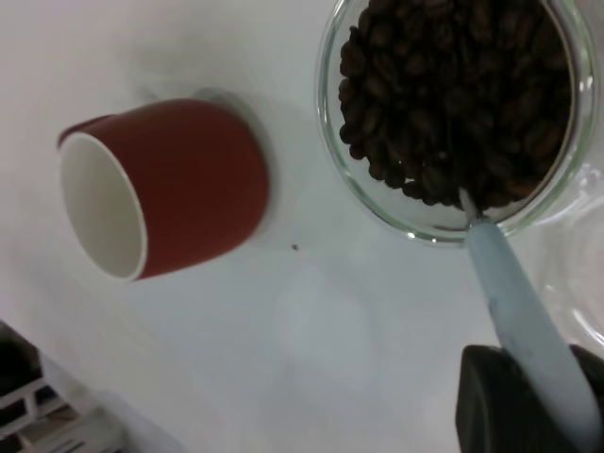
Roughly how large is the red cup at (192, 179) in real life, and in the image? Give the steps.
Actual size ≈ 11.3 cm
Opposite edges: (66, 211), (263, 162)
Apparent size = √((263 - 66)² + (211 - 162)²) = 203 px
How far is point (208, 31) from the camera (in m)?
0.330
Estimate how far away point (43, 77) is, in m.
0.466
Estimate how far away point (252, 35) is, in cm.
30.9
